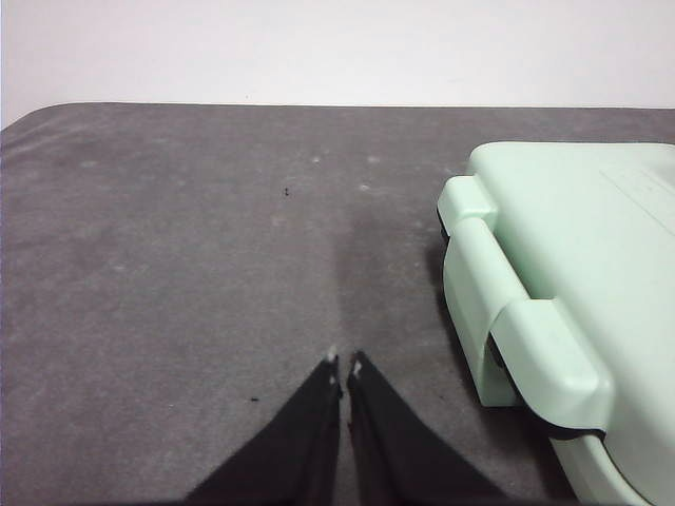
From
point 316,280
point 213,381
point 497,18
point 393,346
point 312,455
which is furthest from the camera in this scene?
point 497,18

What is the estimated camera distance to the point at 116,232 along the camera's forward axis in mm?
388

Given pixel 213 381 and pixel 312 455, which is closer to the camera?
pixel 312 455

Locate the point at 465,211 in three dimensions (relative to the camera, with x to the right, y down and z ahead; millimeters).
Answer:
(69, -24, 274)

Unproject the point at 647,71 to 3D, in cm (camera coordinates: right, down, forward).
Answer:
(43.2, -26.2, 68.8)

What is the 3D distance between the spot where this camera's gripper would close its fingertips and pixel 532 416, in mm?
97

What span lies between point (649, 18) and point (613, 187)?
20.86 inches

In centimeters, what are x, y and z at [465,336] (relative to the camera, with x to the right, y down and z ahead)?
(6.5, 4.5, 26.1)

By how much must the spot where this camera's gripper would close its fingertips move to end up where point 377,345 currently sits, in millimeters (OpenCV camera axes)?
(18, 26, 168)

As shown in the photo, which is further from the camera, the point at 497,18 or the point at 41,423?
the point at 497,18

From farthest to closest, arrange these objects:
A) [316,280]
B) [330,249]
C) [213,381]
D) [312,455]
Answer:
[330,249] > [316,280] > [213,381] > [312,455]

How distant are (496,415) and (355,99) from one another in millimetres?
532

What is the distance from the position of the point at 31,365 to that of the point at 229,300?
0.116 metres

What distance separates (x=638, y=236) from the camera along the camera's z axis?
23.0cm

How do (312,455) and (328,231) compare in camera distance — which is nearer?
(312,455)

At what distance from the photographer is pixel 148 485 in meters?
0.216

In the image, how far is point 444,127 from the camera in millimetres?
626

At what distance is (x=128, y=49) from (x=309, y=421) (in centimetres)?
67.3

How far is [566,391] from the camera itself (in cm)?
16.9

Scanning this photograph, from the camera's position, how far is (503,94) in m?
0.693

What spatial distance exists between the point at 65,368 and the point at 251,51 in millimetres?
496

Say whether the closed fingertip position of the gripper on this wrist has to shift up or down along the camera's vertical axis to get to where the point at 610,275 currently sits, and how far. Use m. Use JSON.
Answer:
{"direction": "up", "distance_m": 0.020}

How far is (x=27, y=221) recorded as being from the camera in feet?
1.299

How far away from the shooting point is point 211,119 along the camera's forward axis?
0.622 metres

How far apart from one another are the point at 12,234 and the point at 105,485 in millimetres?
257

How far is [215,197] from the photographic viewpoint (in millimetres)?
442

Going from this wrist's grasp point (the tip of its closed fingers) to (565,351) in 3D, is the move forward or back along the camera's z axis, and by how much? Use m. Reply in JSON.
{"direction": "forward", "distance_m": 0.056}
